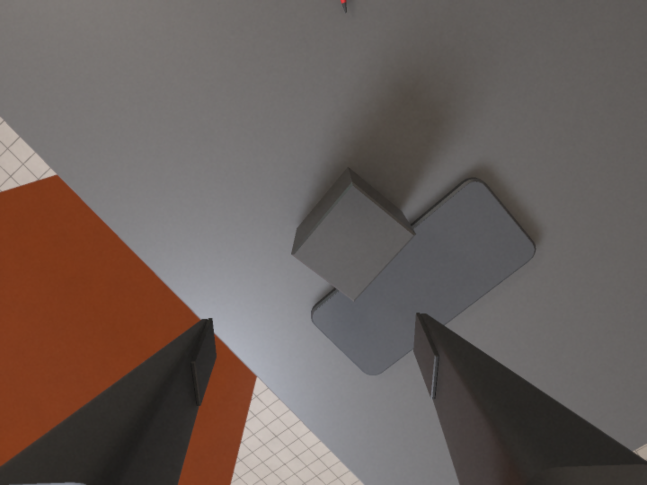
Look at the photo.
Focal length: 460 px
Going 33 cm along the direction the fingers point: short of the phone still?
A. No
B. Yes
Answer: A. No
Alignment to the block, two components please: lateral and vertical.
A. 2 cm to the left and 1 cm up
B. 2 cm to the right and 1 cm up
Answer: B. 2 cm to the right and 1 cm up
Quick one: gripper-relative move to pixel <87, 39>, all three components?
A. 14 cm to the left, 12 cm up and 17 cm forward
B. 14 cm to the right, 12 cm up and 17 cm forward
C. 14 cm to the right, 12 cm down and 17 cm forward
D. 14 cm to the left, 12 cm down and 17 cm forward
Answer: A. 14 cm to the left, 12 cm up and 17 cm forward
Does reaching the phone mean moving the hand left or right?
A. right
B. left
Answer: A. right
